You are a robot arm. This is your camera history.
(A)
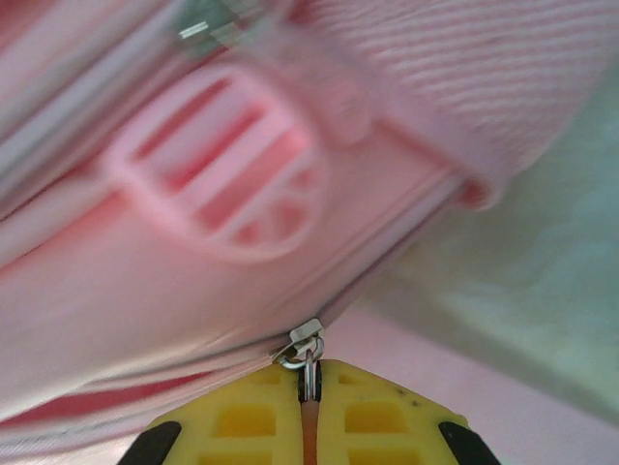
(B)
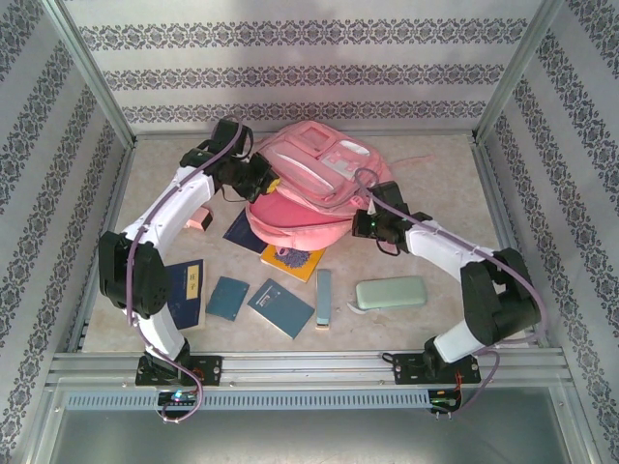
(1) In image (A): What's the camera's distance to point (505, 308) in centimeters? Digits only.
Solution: 14.0
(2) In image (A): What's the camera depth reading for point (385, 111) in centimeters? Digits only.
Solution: 9.1
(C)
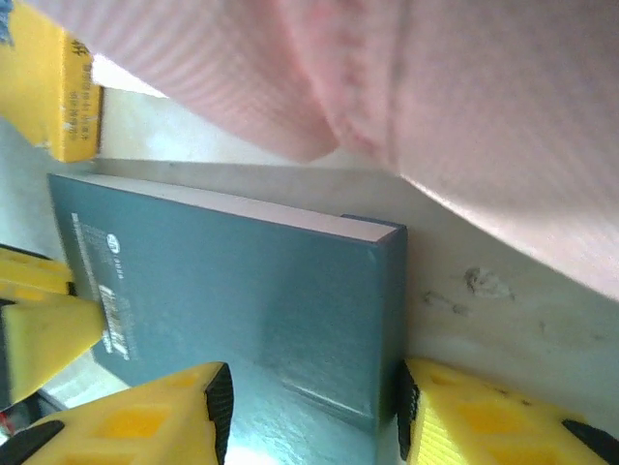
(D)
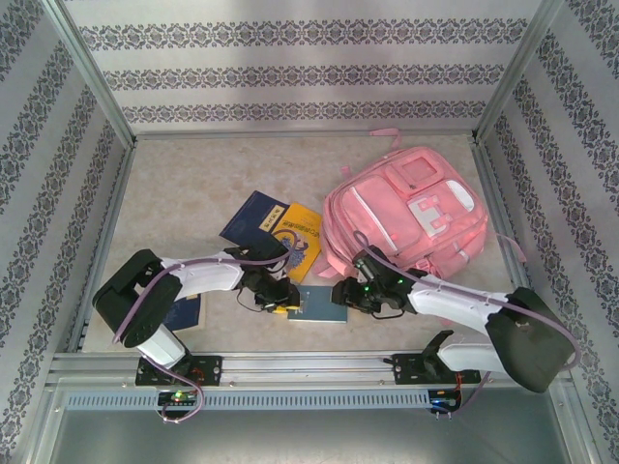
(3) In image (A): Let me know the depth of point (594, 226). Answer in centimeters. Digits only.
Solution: 13.3
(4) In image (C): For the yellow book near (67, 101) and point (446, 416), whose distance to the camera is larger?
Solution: yellow book near (67, 101)
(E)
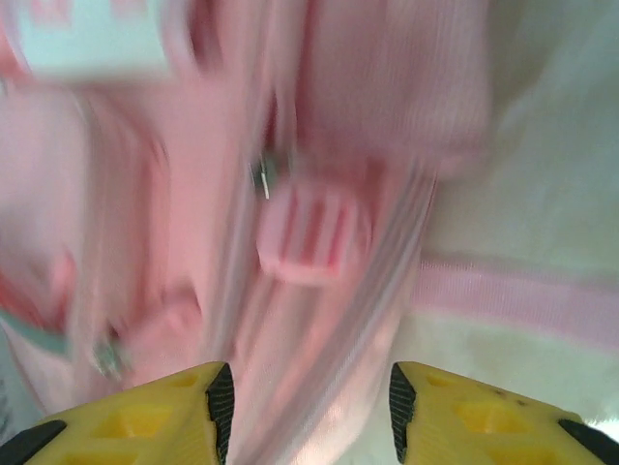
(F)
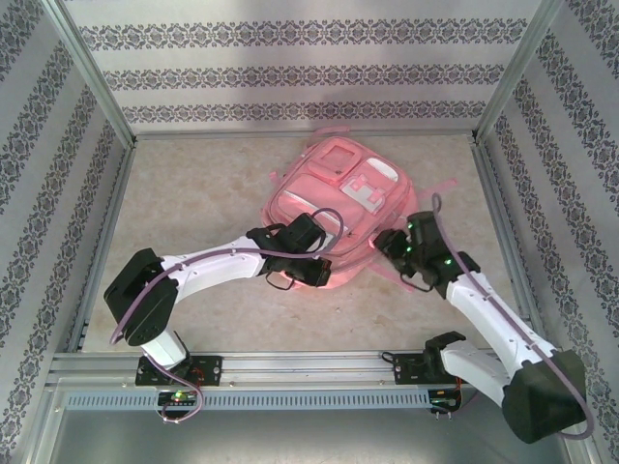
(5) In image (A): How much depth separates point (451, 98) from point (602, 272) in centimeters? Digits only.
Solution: 3.7
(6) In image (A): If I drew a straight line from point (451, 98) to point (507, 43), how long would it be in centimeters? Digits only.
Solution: 2.0
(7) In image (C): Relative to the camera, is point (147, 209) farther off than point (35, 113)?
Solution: No.
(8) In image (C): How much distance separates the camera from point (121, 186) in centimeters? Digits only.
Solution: 12.2
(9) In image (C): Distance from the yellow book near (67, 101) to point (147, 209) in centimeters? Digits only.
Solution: 5.1
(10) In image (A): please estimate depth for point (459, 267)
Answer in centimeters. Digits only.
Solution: 14.8
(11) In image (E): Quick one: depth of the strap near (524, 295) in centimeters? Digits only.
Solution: 16.3
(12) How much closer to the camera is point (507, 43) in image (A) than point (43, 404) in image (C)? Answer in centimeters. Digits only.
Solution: 20.0
